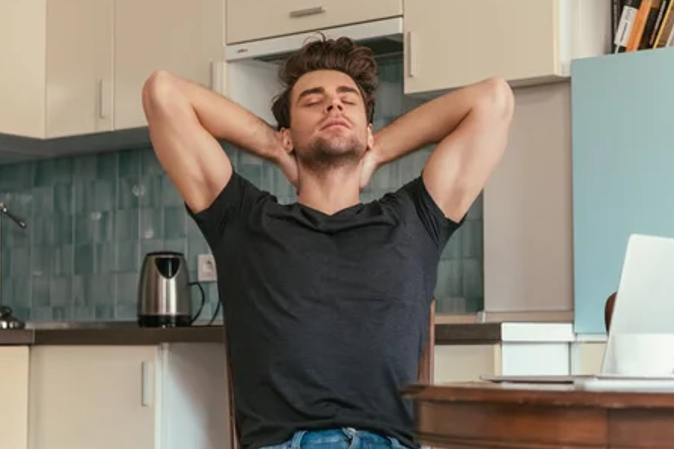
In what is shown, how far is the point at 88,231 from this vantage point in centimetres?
478

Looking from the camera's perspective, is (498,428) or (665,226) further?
(665,226)

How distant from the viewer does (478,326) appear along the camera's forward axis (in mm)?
3006

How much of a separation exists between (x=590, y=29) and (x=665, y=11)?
0.21 m

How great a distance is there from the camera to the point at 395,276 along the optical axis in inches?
96.4

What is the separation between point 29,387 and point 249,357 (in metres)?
1.73

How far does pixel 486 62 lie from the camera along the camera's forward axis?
3.45 meters

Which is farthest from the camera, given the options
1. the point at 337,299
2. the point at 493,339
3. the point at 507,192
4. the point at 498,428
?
the point at 507,192

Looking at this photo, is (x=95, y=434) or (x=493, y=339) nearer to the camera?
(x=493, y=339)

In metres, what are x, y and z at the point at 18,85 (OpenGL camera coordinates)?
(-1.02, 0.45, -4.42)

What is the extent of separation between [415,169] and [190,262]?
909 mm

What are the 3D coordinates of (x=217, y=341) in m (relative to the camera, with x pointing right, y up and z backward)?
(-0.30, -0.30, -3.49)

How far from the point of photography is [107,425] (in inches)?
147

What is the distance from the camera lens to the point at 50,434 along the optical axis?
3.90m

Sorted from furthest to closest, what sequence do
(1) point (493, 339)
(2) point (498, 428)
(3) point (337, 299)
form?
1. (1) point (493, 339)
2. (3) point (337, 299)
3. (2) point (498, 428)

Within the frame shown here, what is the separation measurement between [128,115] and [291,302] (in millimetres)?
1984

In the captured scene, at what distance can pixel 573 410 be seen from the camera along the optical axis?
54.8 inches

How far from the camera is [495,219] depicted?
11.7 ft

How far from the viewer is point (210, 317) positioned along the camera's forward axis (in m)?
4.38

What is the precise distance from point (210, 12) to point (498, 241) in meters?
1.16

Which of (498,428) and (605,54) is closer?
(498,428)

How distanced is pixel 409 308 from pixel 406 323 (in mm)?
30

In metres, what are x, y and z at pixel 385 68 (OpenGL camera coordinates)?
(0.14, 0.46, -4.04)
